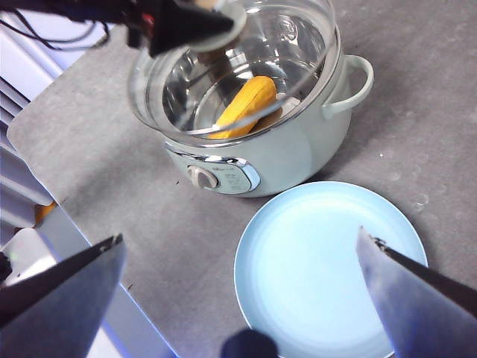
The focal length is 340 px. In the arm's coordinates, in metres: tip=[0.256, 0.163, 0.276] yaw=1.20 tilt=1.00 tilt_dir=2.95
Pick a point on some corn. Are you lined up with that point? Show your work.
Corn: at (244, 107)
Where the gripper would land if it went straight down: (312, 345)
Gap right in the picture ≈ -0.046 m
Gap up in the picture ≈ 0.260 m
Picture right, in the arm's axes = (cos(yaw), sin(yaw)) = (cos(1.20), sin(1.20)) = (0.362, 0.932)
Picture up, in the arm's axes = (-sin(yaw), cos(yaw)) = (-0.932, 0.362)
Move = gap right * picture right + gap up * picture up = -0.046 * (0.362, 0.932) + 0.260 * (-0.932, 0.362) = (-0.259, 0.051) m
Goal = tip + move = (0.256, 0.163) + (-0.259, 0.051) = (-0.003, 0.214) m
Distance to move = sqrt((-0.259)^2 + 0.051^2) = 0.264 m
Lined up (within 0.02 m)? 0.264 >= 0.02, so no
